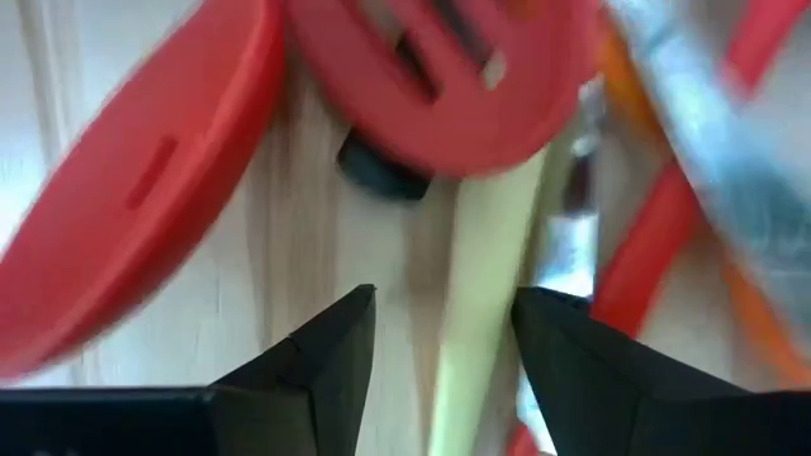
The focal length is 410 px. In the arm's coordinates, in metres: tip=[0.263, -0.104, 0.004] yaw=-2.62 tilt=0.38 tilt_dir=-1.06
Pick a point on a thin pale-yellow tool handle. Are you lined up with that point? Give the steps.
Thin pale-yellow tool handle: at (479, 274)
Going straight down, the gripper lands at: (447, 304)
Offset right in the image ≈ 0.008 m
Offset up in the image ≈ 0.008 m
Image right, in the arm's axes = (cos(yaw), sin(yaw)) = (cos(-2.62), sin(-2.62)) = (-0.867, -0.498)
Image up, in the arm's axes = (-sin(yaw), cos(yaw)) = (0.498, -0.867)
Move = offset right * image right + offset up * image up = 0.008 * (-0.867, -0.498) + 0.008 * (0.498, -0.867) = (-0.003, -0.011) m
Target = tip + move = (0.263, -0.104) + (-0.003, -0.011) = (0.260, -0.115) m
Distance to move = sqrt((-0.003)^2 + (-0.011)^2) = 0.011 m
Lined up (within 0.02 m)? 0.011 < 0.02, so yes
